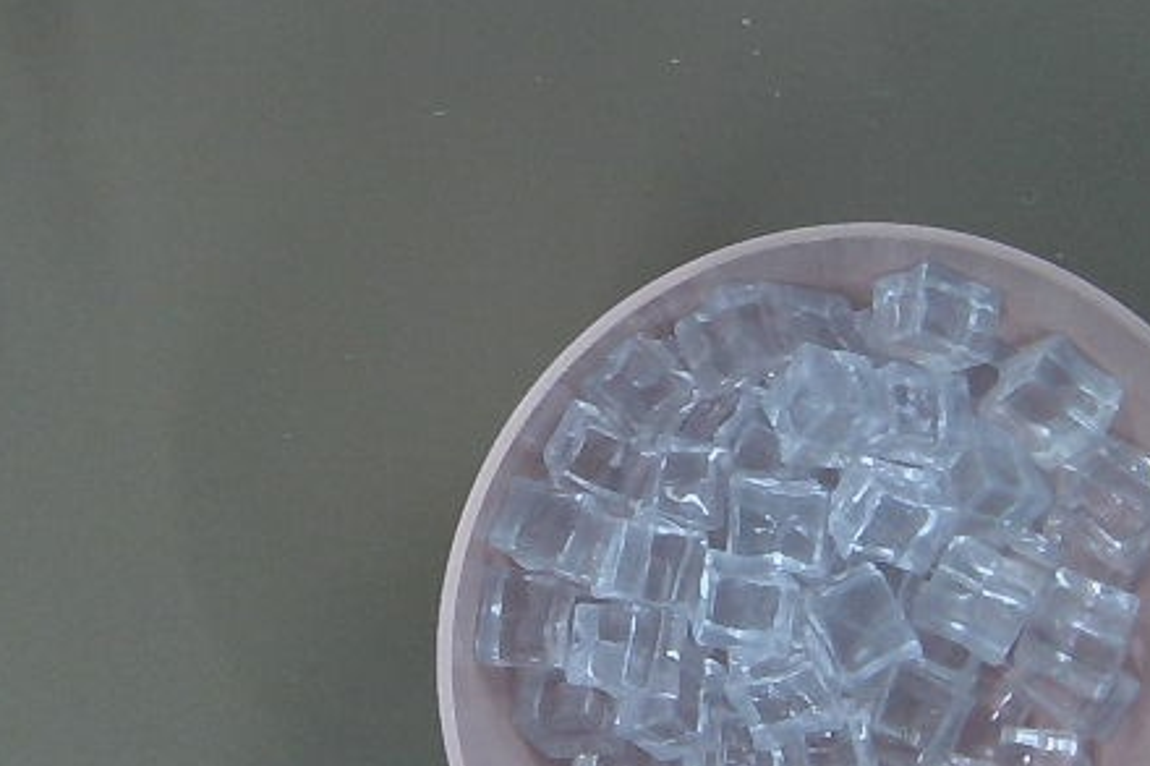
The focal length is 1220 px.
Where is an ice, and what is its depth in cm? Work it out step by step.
Position in the image: (1054, 398)
Endpoints: (1007, 359), (1096, 439)
Apparent size = √((1096 - 1007)² + (439 - 359)²) = 120 px
Real size ≈ 2.9 cm
Distance from the camera = focal length × real size / apparent size = 1220 × 2.9 / 120 = 29.5 cm
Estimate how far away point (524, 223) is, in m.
0.376
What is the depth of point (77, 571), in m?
0.372
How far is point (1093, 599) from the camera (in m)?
0.309
